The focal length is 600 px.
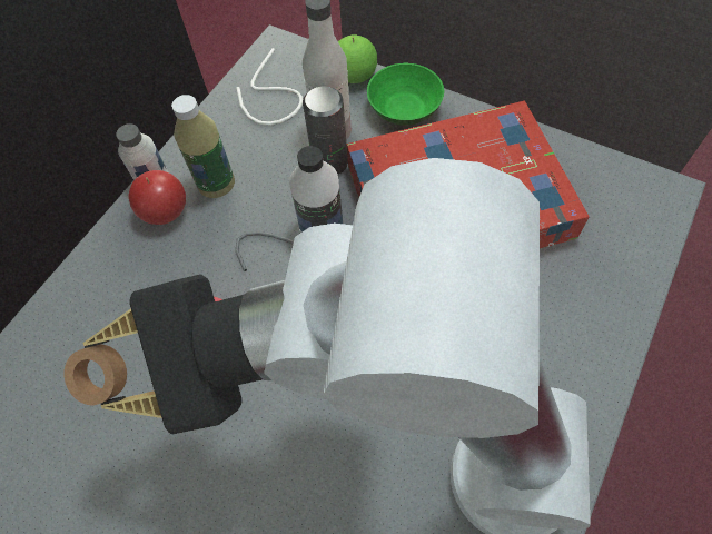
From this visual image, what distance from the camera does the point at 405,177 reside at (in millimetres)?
296

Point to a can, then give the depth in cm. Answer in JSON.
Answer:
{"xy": [327, 125], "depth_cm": 78.7}

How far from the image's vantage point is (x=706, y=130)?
1081 millimetres

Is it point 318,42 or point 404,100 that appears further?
point 404,100

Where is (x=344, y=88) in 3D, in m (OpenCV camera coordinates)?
(-0.016, -0.246, 0.830)

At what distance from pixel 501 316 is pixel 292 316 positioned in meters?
0.210

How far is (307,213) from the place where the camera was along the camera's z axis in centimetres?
76.5

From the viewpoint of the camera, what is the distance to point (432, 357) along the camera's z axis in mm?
246

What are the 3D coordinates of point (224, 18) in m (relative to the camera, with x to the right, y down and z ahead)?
(-0.458, -0.863, 2.094)

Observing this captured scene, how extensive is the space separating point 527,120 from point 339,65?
10.89 inches

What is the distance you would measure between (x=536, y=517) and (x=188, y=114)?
59.0 cm

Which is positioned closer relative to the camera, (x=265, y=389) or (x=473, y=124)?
(x=265, y=389)

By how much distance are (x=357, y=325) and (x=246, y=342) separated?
21.1 centimetres

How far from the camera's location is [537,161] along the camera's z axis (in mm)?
817

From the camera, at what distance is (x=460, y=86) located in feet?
4.239

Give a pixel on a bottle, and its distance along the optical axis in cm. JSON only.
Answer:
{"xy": [201, 148], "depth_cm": 78.3}

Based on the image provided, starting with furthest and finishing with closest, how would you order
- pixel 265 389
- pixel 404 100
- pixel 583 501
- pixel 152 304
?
1. pixel 404 100
2. pixel 265 389
3. pixel 583 501
4. pixel 152 304

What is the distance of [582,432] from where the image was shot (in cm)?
55.6

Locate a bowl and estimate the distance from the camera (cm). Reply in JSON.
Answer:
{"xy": [405, 94], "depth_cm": 95.4}

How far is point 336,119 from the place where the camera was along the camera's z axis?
786 mm
